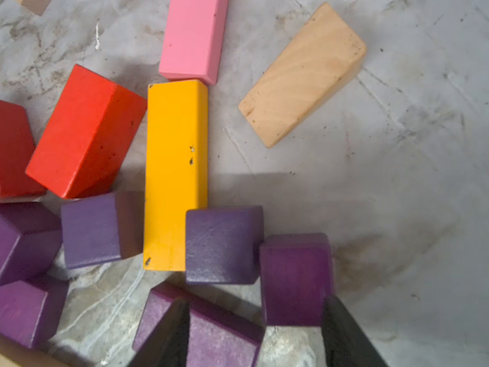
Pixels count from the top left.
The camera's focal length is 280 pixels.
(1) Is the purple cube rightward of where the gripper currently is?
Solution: yes
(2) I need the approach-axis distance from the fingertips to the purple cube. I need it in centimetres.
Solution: 1.8 centimetres
